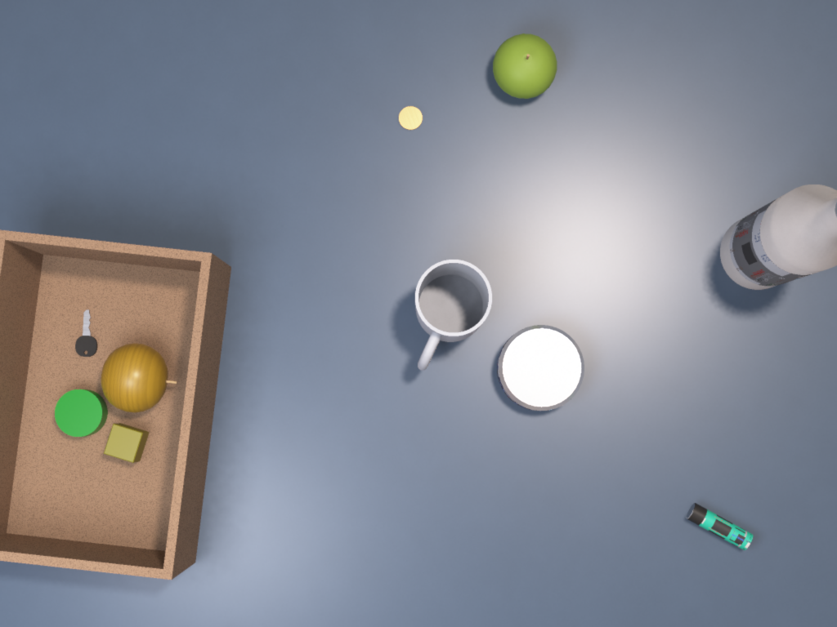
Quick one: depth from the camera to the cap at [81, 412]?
around 4.0 feet
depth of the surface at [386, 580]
around 4.1 feet
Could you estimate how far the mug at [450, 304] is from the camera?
around 4.1 feet
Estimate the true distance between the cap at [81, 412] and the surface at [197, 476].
around 0.5 feet
